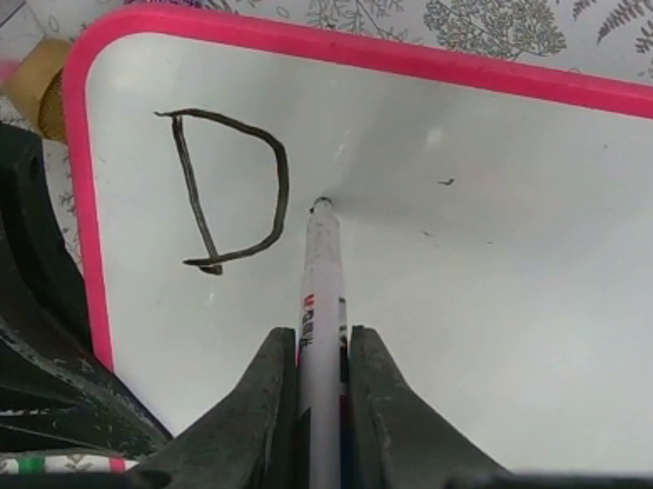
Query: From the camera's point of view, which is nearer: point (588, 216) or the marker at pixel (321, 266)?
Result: The marker at pixel (321, 266).
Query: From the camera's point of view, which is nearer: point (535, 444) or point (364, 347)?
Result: Point (364, 347).
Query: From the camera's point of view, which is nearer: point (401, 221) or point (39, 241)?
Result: Point (401, 221).
